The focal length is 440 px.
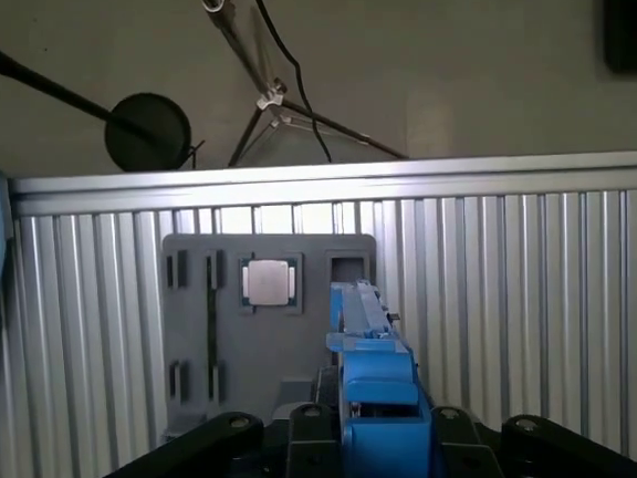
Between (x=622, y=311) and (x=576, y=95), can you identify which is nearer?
(x=622, y=311)

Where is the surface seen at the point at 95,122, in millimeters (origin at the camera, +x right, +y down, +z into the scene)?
(-637, -334, 1266)

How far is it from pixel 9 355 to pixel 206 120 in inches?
36.81

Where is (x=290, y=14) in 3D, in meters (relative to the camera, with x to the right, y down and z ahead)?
(-0.081, -0.642, 1.264)

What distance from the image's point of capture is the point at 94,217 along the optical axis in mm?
438

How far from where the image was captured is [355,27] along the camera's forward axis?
1.26 m

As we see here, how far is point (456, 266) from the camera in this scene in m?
0.43

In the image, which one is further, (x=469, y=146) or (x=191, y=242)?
(x=469, y=146)

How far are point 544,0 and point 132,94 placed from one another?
47.82 inches

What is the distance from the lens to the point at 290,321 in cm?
42.1

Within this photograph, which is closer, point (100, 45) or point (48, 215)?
point (48, 215)

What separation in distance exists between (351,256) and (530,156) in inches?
8.08

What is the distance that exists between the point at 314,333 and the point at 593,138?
3.904 feet

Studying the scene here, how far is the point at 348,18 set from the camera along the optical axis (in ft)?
4.14

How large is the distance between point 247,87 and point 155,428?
102.7cm

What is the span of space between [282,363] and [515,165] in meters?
0.30

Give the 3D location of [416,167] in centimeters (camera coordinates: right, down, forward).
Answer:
(9.7, -7.0, 43.1)

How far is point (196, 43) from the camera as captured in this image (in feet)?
4.14

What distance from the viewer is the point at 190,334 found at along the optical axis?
0.42 meters

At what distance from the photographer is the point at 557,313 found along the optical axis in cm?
42.5

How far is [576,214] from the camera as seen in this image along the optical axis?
42.6 cm
